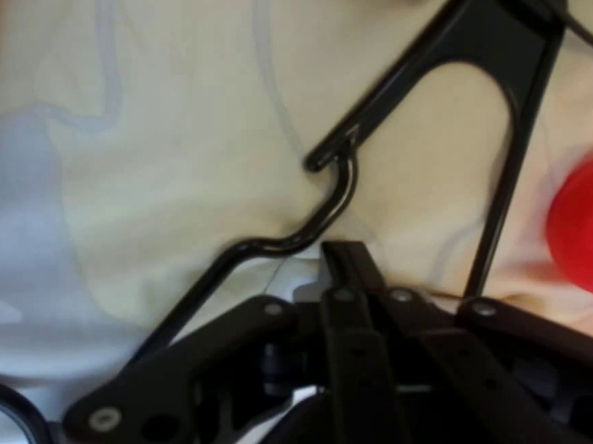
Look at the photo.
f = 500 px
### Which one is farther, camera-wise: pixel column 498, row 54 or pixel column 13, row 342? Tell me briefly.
Pixel column 498, row 54 is further.

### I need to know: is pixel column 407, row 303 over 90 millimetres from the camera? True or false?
True.

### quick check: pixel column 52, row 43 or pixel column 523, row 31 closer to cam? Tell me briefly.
Pixel column 52, row 43 is closer to the camera.

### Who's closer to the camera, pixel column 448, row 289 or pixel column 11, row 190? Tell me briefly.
pixel column 11, row 190

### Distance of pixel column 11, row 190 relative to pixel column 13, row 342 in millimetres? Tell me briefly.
My estimate is 49 millimetres.

